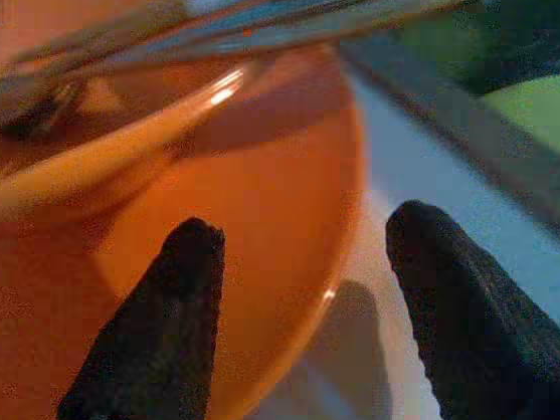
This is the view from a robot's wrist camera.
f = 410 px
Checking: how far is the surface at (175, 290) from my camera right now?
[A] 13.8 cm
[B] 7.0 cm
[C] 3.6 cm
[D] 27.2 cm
B
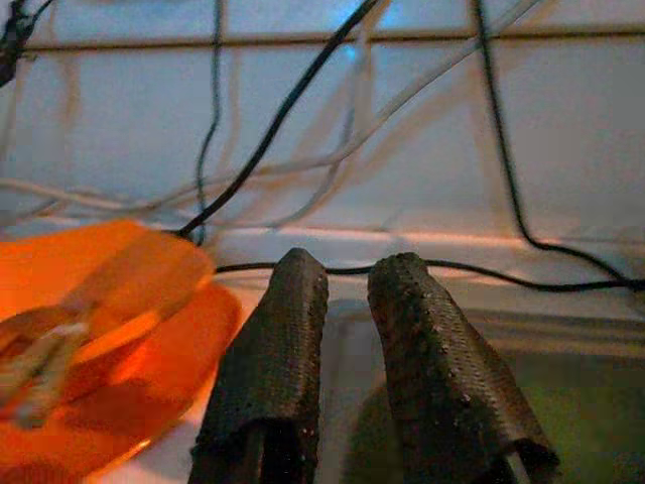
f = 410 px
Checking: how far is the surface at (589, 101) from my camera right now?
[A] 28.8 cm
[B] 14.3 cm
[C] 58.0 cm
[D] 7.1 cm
A
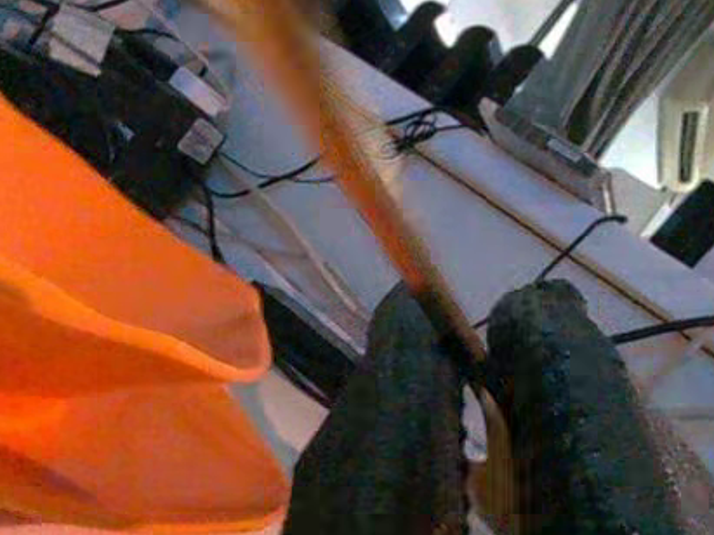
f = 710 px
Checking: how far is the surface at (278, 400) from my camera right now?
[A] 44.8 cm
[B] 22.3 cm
A
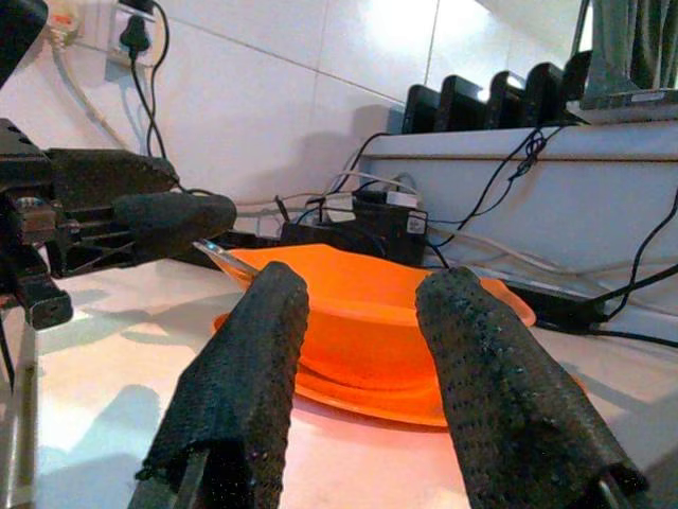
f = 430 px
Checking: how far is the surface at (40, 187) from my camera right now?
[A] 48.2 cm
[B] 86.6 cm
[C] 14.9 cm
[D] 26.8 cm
C
